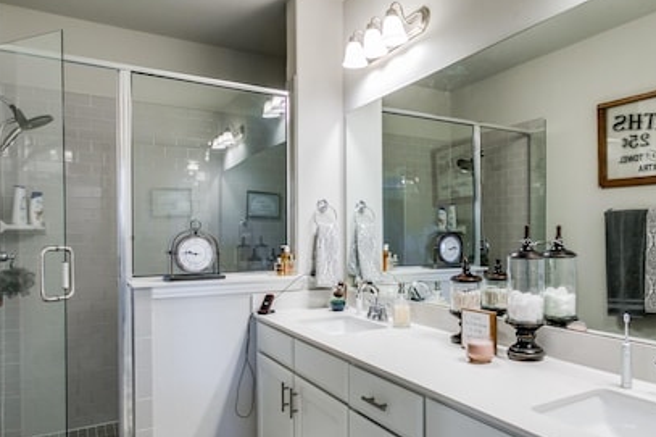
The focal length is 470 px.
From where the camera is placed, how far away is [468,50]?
1916 millimetres

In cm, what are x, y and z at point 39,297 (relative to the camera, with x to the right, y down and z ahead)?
(-123, 35, 218)

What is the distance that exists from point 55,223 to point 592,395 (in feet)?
7.03

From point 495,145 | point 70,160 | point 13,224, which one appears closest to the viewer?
point 495,145

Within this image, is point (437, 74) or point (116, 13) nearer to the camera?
point (437, 74)

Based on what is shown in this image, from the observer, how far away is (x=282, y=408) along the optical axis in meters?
2.11

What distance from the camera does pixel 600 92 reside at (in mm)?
1434

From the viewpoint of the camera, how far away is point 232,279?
8.33 feet

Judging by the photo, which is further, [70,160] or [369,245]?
[70,160]

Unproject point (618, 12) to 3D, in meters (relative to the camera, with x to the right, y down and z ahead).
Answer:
(0.88, -0.62, 1.37)

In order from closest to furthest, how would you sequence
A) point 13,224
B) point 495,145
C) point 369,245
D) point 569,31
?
point 569,31 < point 495,145 < point 13,224 < point 369,245

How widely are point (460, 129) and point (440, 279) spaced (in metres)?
0.68

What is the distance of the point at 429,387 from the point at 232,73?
3.08 m

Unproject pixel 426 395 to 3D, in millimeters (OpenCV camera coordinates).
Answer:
(267, 478, 1224)

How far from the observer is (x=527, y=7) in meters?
1.65

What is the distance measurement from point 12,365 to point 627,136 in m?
2.55

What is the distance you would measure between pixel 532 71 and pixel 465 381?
3.67 feet

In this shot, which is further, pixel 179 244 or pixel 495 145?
pixel 179 244

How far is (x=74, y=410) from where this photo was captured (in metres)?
3.12

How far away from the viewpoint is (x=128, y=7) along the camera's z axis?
3094 millimetres

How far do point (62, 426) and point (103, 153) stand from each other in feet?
5.63

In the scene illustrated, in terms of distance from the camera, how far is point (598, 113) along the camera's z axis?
4.71 feet

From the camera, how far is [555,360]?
1.45 m
